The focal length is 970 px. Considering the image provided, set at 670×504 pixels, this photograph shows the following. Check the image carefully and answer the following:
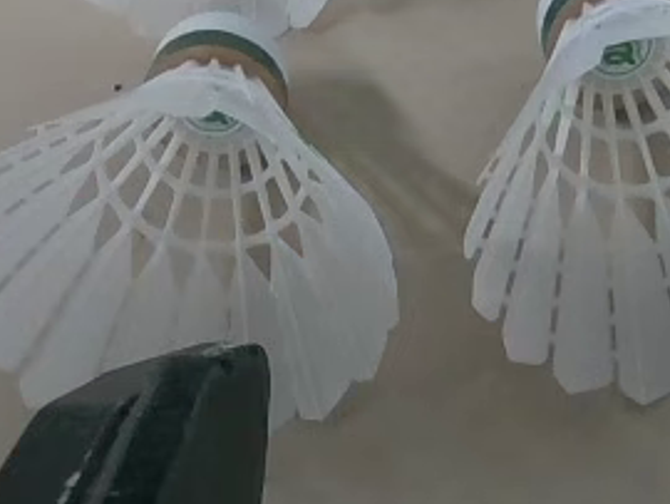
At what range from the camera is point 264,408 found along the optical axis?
0.100 m

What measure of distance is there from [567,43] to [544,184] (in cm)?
2.2

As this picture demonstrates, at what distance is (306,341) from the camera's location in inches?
6.41

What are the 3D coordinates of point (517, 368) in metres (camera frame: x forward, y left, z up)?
(0.152, -0.029, -0.019)

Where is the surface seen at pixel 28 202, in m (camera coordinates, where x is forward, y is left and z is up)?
(0.171, 0.050, 0.008)

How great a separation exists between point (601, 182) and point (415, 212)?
0.038 meters

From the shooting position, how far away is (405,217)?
176 mm

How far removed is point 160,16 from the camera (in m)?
0.213

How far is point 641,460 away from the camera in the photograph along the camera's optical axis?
0.448 ft

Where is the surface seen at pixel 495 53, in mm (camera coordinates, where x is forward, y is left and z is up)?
(188, -32, 39)

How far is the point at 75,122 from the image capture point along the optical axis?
16.8 cm

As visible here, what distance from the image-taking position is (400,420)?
152mm

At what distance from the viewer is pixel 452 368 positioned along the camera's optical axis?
15.5 cm

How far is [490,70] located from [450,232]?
0.037 meters

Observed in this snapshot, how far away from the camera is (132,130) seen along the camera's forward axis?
0.170 meters

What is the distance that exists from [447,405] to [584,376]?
0.87 inches

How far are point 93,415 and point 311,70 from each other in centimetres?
13.4
